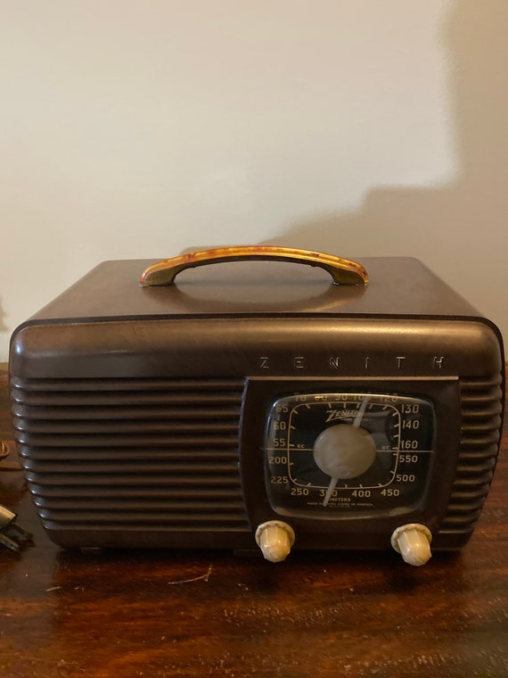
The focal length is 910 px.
How far is the vintage radio at (259, 404) from me, looking through this camera, in centimetres?
=> 53.5 centimeters.
Point (92, 137) closer than the dial glass at (348, 453)?
=> No.
Tell me the distance from the viewpoint to the radio handle at (253, 252). [centimetres]
=> 59.0 centimeters.
